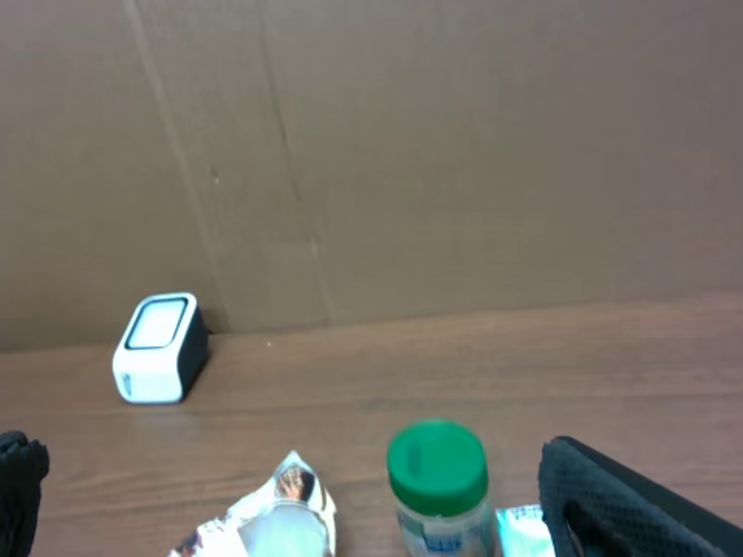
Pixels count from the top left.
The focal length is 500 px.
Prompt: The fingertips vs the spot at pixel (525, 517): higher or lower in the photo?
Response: higher

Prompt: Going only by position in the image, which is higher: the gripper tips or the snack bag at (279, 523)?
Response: the gripper tips

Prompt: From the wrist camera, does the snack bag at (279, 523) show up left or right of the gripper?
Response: left

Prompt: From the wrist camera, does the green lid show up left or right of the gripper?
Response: right

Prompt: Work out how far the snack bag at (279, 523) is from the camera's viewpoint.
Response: approx. 361 mm

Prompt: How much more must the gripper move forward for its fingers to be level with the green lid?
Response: approx. 178 mm

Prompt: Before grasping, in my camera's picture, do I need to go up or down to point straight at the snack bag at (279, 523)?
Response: down

